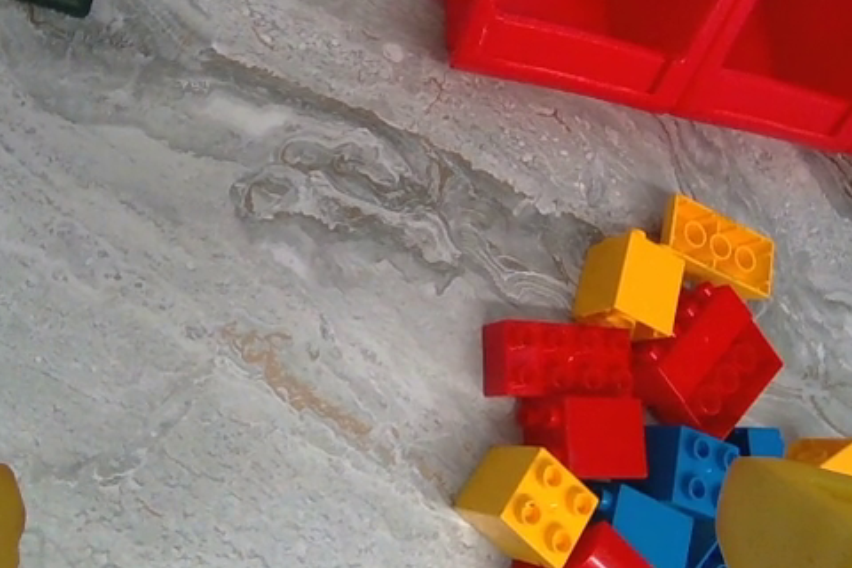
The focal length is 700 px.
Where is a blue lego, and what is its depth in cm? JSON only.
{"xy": [654, 526], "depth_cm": 27.7}
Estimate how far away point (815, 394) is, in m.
0.368
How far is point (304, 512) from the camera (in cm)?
26.4
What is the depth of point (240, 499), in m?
0.257
